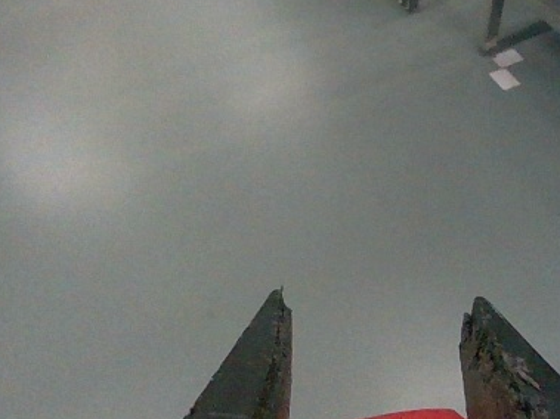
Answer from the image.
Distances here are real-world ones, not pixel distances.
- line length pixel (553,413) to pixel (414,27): 5 ft
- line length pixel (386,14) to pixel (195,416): 6 ft
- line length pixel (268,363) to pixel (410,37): 5 ft
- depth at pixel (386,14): 5 ft
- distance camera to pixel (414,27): 5 ft
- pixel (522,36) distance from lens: 5 ft
